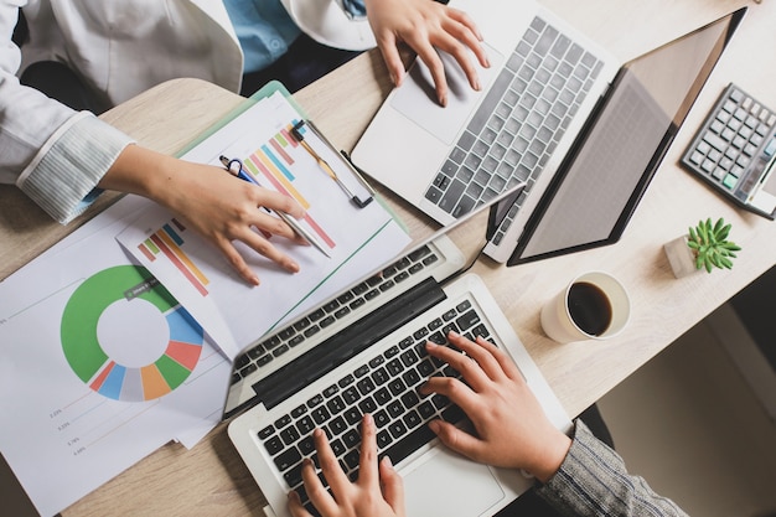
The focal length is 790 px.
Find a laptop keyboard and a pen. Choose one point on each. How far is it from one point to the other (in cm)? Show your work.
Laptop keyboard: at (377, 399), depth ≈ 76.9 cm
Pen: at (279, 213), depth ≈ 79.3 cm
Gap in the image plane ≈ 20.7 cm
Depth gap = 79.3 − 76.9 = 2.4 cm
Total distance = √(gap in the image plane² + depth gap²) = √(20.7² + 2.4²) = 20.8 cm
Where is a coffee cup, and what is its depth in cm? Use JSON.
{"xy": [586, 309], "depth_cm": 80.4}
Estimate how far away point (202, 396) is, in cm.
76.4
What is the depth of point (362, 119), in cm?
83.5
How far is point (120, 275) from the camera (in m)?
0.771
